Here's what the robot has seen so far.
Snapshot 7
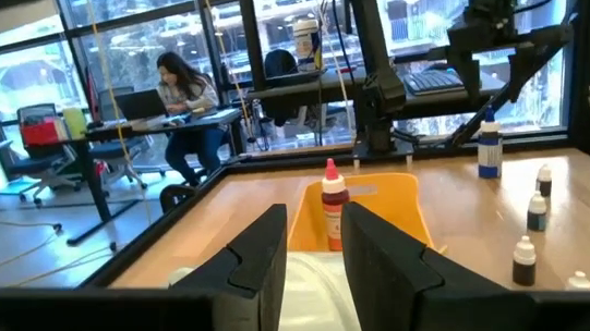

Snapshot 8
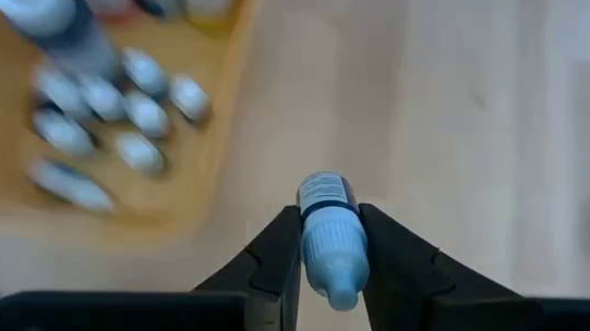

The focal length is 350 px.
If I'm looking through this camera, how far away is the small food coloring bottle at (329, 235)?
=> 8 centimeters
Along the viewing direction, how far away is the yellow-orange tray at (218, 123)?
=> 25 centimeters
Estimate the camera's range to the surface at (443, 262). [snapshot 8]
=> 7 centimeters
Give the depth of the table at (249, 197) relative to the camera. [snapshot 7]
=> 73 centimeters
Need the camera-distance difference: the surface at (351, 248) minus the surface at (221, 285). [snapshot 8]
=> 2 centimeters
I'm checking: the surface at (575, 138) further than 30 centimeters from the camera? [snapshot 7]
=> yes
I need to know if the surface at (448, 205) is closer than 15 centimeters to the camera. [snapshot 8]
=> no
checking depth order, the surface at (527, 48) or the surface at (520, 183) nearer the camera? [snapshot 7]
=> the surface at (527, 48)
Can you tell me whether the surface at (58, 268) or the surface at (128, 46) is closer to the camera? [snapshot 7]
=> the surface at (58, 268)
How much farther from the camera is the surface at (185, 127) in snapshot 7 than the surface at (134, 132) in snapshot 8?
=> 205 centimeters
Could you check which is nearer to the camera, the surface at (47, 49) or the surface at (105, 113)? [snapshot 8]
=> the surface at (47, 49)
